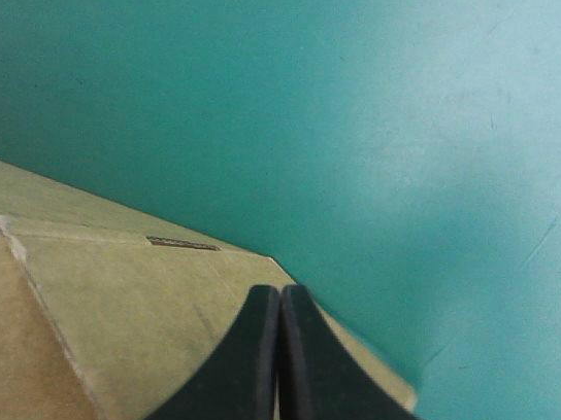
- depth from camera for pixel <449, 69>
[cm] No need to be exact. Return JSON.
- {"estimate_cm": 24}
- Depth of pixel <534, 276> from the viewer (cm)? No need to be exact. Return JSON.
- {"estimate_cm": 24}
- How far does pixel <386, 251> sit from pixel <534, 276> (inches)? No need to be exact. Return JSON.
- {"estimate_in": 3}
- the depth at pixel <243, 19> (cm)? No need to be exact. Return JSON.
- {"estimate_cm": 28}
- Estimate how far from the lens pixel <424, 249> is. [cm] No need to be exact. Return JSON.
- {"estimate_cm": 25}
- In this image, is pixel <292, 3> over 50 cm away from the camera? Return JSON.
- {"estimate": false}
